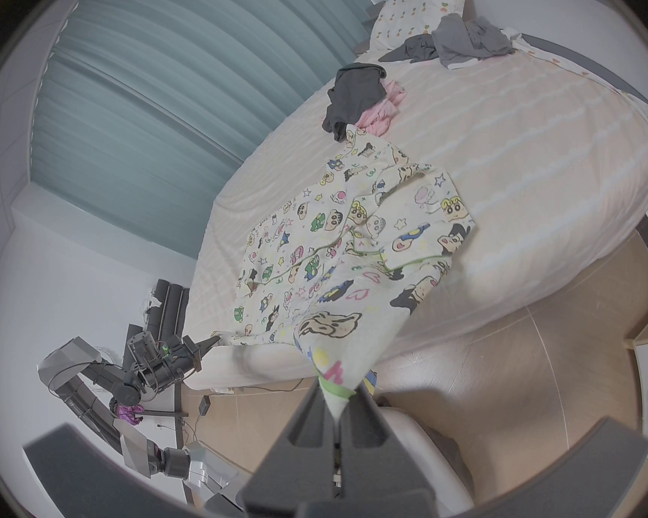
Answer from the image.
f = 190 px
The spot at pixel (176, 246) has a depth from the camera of 225 cm.
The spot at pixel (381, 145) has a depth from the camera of 39 cm.
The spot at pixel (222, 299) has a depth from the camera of 66 cm.
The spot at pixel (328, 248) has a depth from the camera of 37 cm.
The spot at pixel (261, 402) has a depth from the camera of 91 cm.
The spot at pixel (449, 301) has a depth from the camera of 24 cm.
